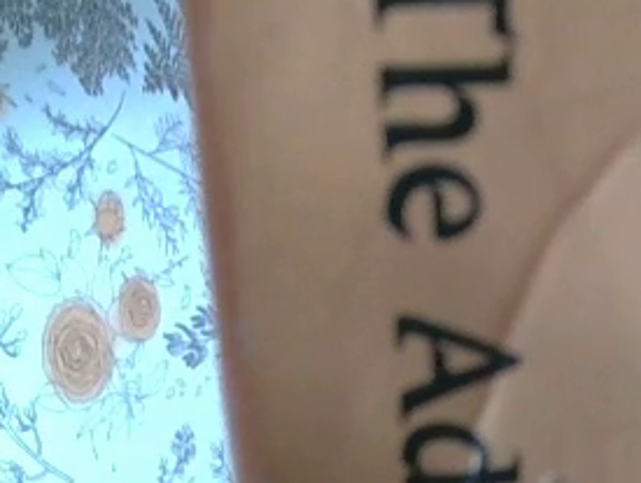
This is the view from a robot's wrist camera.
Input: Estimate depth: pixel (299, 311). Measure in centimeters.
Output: Approximately 4.3 centimeters.
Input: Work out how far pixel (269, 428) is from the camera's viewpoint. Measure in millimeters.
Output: About 45 millimeters.
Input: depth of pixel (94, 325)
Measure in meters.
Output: Somewhere near 0.358 meters.
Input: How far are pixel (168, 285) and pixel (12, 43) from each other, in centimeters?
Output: Around 11.9 centimeters.
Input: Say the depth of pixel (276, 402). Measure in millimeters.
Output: 44 millimeters.
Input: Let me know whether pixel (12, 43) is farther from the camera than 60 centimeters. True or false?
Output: false
